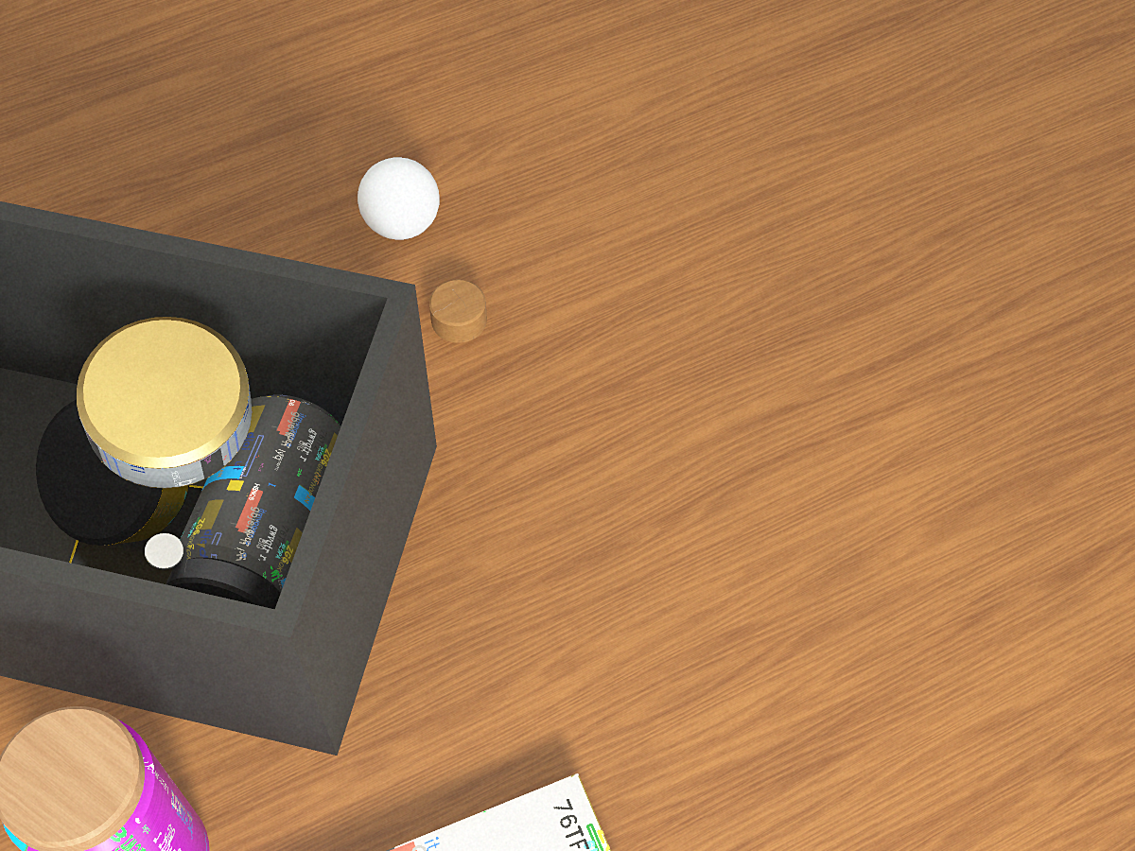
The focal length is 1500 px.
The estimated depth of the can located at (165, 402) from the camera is 754 mm.
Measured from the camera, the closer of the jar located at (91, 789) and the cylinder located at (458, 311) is the jar.
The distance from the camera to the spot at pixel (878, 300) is 978 mm.
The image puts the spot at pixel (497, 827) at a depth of 778 mm.
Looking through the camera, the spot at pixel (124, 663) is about 767 mm away.
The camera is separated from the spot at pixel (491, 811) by 782 mm.
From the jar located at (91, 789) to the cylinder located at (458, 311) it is 394 mm.
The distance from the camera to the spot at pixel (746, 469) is 914 mm.
